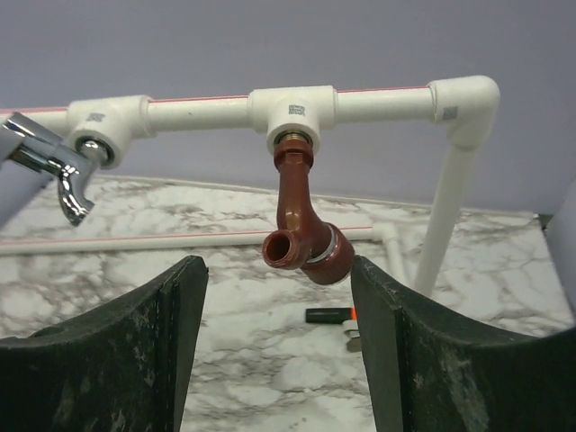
est. distance the spot at pixel (77, 157) to the spot at pixel (69, 36) (meters): 0.572
depth of the spot at pixel (77, 157) (meters): 0.236
distance from the spot at pixel (436, 409) to the spot at pixel (554, 291) (meters): 0.642
the spot at pixel (117, 223) to the spot at pixel (430, 191) dist (meters): 0.658
